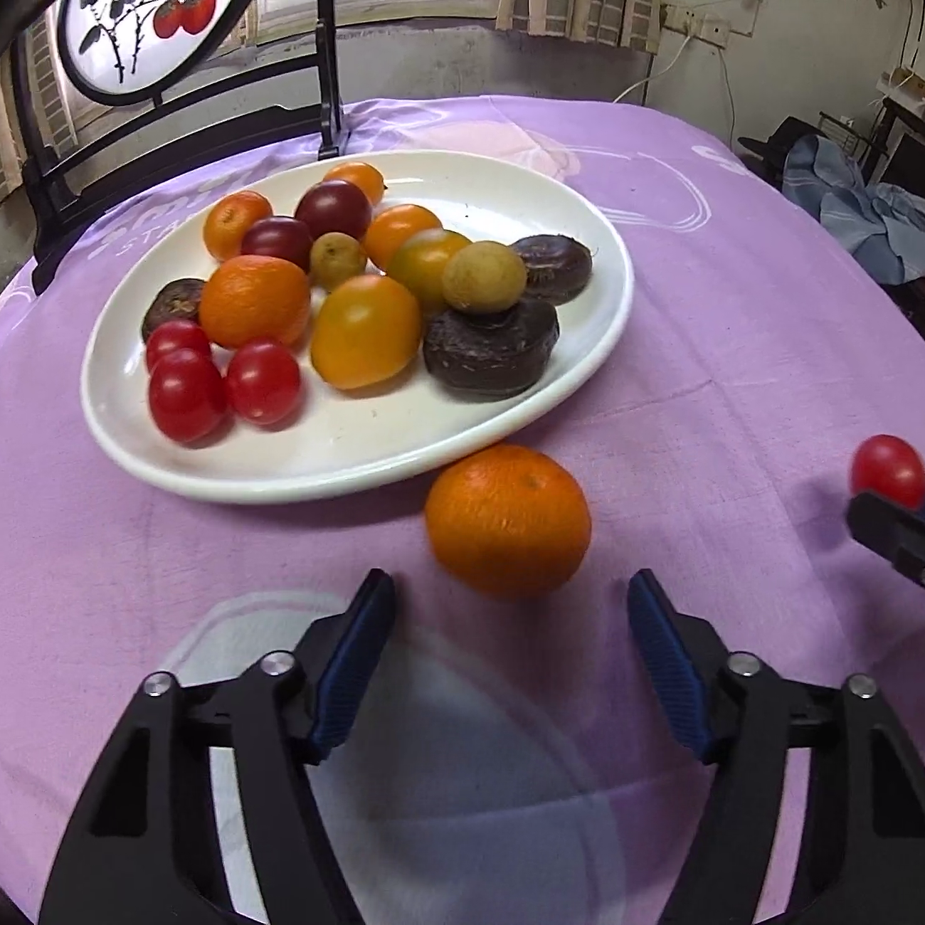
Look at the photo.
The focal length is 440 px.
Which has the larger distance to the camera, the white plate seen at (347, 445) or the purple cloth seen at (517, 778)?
The white plate, it's more distant.
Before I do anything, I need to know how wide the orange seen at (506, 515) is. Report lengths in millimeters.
That'd be about 40 mm.
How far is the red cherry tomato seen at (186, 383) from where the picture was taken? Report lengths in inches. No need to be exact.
4 in.
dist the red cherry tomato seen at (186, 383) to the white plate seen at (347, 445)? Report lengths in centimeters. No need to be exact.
It's about 6 cm.
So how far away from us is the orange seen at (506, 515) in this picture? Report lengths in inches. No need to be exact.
Around 4 in.
